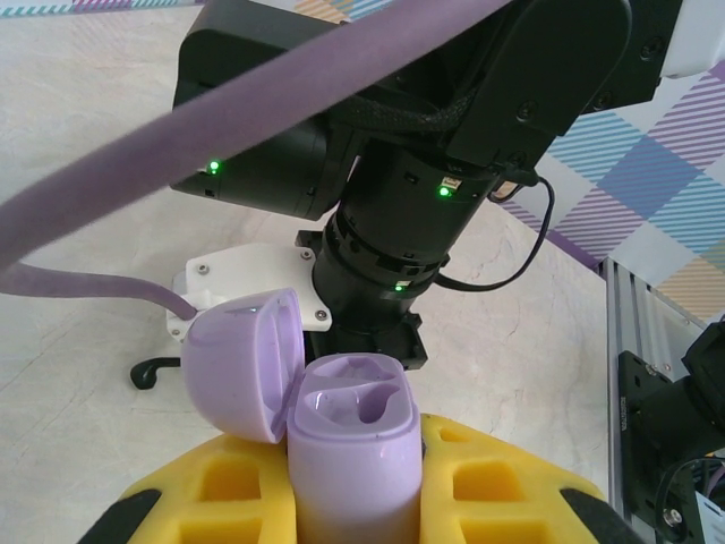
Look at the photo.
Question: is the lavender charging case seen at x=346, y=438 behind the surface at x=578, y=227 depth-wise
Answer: No

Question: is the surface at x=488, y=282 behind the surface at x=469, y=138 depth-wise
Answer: Yes

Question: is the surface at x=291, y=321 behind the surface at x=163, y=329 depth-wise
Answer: No

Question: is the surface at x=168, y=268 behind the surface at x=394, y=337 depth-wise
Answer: Yes

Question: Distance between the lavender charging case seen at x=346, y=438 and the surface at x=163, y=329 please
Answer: ~266 mm

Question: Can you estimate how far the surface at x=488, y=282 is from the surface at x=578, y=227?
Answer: Around 279 mm, point to point.

